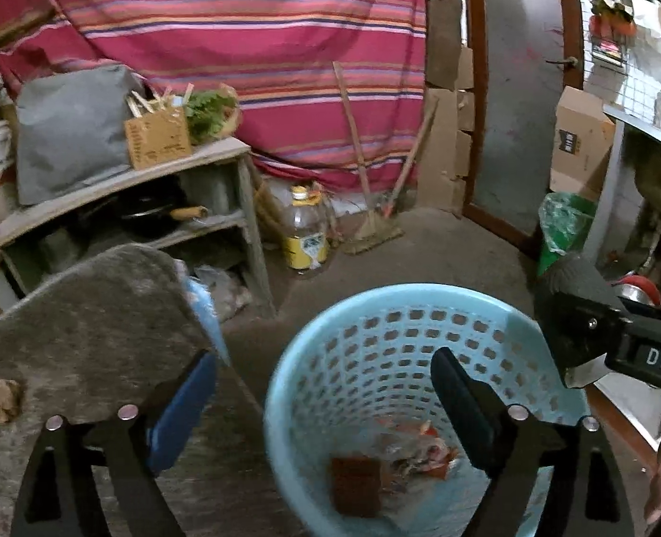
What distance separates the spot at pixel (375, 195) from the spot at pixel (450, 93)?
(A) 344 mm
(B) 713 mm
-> B
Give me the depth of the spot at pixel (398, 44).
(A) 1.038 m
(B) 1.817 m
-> A
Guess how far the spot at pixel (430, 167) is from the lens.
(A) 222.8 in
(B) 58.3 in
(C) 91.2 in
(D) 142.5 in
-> B
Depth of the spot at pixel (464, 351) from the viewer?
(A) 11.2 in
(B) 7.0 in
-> A
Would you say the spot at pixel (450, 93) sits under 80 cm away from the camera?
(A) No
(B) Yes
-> A
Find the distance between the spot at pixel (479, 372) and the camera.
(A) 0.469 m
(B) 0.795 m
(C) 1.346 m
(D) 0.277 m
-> D
